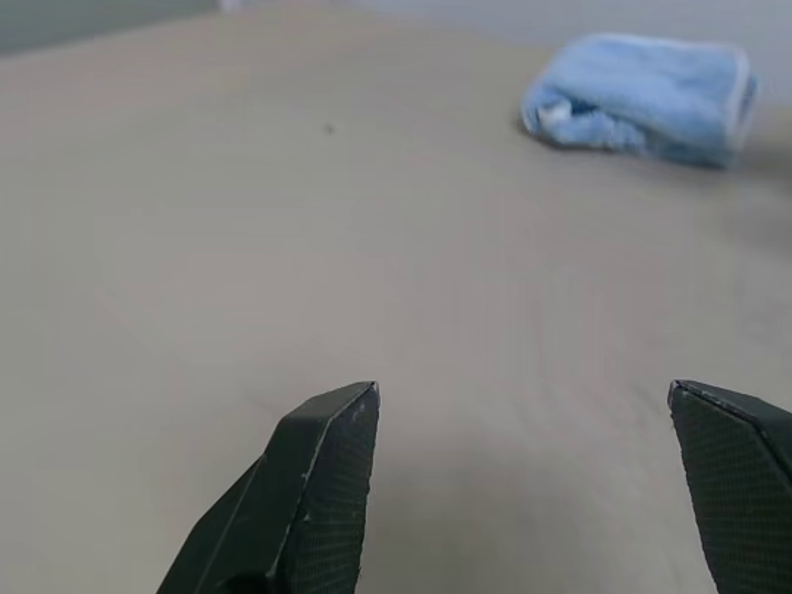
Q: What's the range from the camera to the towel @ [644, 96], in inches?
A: Approximately 14.7 in.
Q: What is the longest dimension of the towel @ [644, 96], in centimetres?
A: Approximately 14.2 cm.
